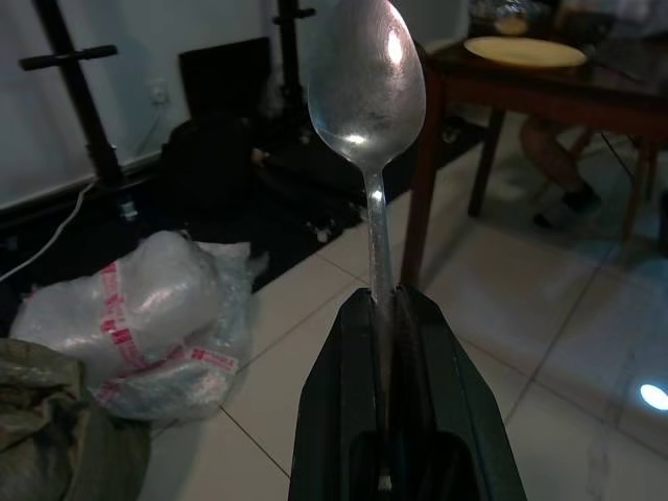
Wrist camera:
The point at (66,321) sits 87 cm from the camera.
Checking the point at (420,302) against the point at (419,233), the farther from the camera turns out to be the point at (419,233).
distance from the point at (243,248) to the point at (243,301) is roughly 22 cm
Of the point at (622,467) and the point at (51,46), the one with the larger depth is the point at (51,46).
